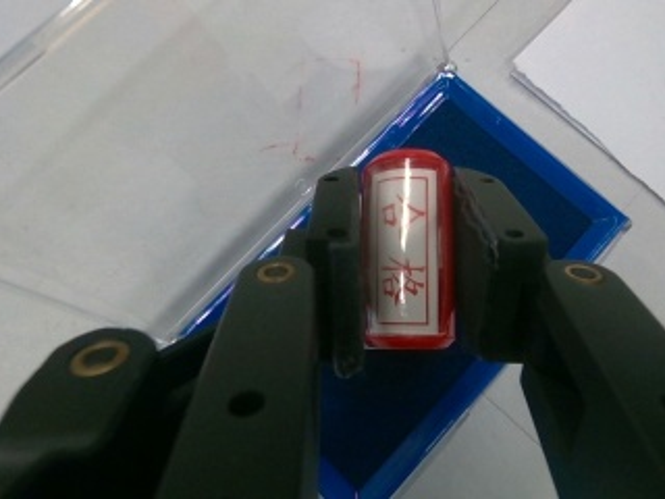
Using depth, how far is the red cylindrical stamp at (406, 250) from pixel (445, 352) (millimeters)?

55 millimeters

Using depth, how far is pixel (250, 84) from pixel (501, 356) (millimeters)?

144 millimeters

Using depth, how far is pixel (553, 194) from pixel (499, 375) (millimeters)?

66 millimeters

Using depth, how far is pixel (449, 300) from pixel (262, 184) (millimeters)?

96 millimeters

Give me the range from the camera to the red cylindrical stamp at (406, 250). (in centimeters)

10.2 centimeters

